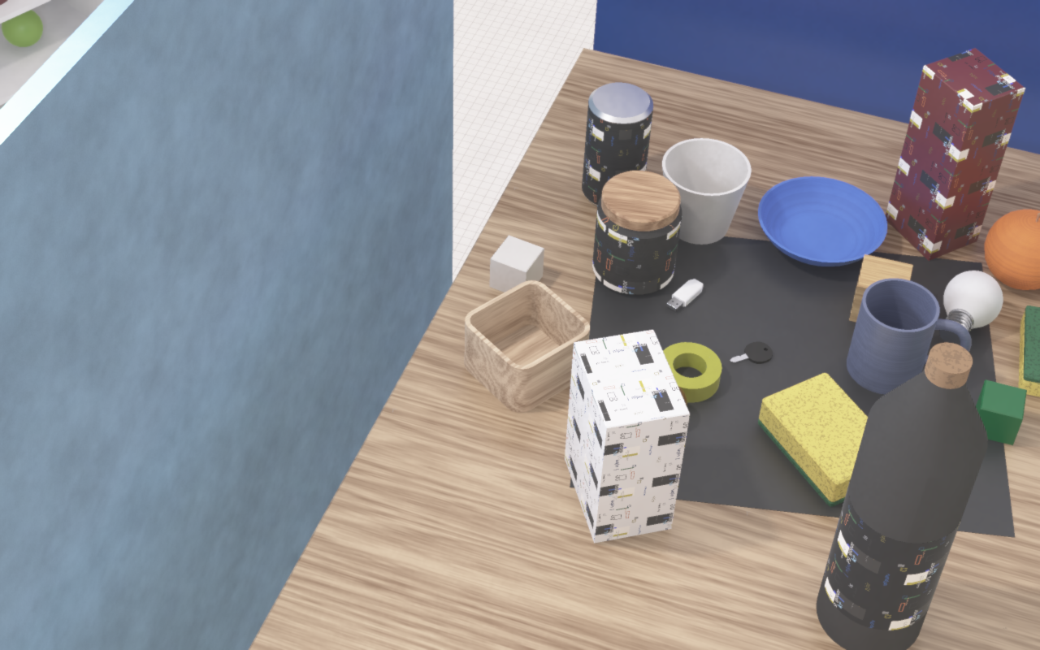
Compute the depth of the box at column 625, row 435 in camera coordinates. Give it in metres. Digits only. 1.30
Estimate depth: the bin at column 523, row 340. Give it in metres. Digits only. 1.57
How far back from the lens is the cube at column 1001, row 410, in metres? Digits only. 1.47
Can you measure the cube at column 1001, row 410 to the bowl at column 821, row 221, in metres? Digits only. 0.32
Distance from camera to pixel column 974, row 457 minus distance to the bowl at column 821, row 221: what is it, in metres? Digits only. -0.53
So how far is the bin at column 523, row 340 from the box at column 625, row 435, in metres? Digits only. 0.28
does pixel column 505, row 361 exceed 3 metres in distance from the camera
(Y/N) N
